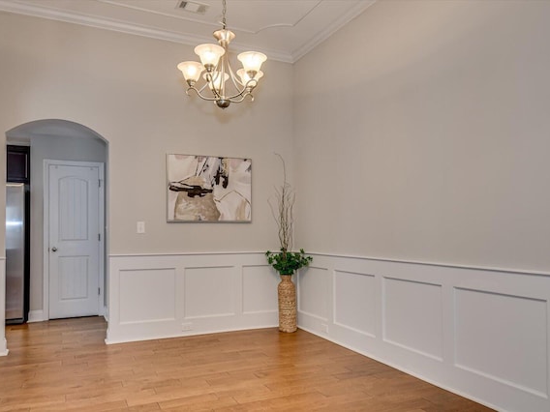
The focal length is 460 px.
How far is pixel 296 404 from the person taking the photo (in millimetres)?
3007

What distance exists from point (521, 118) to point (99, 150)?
547cm

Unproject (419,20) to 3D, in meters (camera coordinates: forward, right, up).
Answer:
(3.62, 1.14, 1.46)

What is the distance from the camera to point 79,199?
6.32m

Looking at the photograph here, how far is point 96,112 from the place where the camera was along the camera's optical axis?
458 cm

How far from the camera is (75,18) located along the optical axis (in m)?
4.48

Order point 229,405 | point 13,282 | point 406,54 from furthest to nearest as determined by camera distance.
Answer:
1. point 13,282
2. point 406,54
3. point 229,405

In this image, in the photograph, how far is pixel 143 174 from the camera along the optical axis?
476 cm

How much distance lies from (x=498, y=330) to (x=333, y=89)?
2.82 meters

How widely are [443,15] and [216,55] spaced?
5.59 ft

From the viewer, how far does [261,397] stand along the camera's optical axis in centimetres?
314

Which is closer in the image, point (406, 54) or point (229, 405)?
point (229, 405)

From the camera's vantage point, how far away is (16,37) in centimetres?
428

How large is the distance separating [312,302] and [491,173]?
2.62 metres

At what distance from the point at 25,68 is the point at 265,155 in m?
2.61

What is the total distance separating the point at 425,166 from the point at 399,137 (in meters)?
0.41

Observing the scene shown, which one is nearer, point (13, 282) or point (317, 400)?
point (317, 400)

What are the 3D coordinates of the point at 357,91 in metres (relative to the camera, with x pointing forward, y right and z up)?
(4.36, 0.79, 1.09)

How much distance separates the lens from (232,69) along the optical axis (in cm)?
523

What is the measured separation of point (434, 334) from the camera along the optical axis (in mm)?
3417

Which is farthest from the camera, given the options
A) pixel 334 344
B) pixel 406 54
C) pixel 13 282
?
pixel 13 282

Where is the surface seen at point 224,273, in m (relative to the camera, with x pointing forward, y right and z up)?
(5.11, -0.57, -0.76)

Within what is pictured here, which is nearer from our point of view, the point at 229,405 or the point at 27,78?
the point at 229,405
